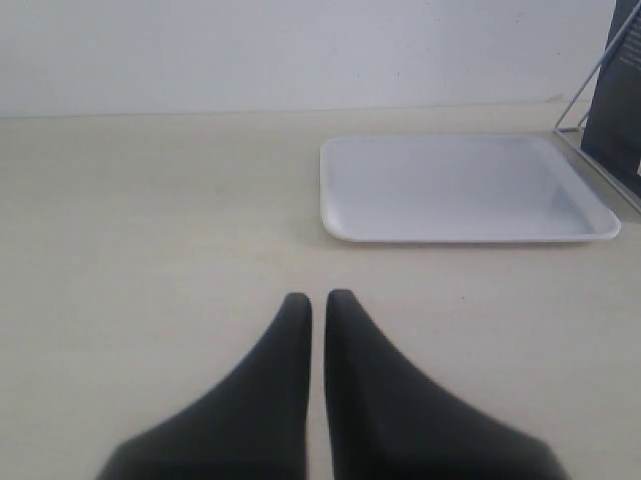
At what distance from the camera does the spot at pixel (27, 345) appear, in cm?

Roughly 35.2 cm.

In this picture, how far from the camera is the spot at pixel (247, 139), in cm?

Maybe 61.7 cm.

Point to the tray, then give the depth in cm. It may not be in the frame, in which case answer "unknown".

(456, 191), 50.0 cm

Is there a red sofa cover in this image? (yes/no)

No.

